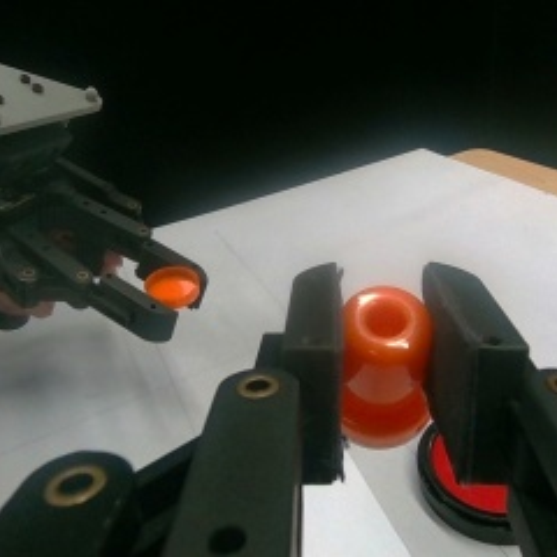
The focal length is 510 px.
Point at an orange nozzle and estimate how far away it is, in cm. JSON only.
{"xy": [172, 286], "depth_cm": 25.2}
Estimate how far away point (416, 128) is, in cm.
111.3
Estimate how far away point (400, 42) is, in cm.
101.9
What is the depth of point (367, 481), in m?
0.245
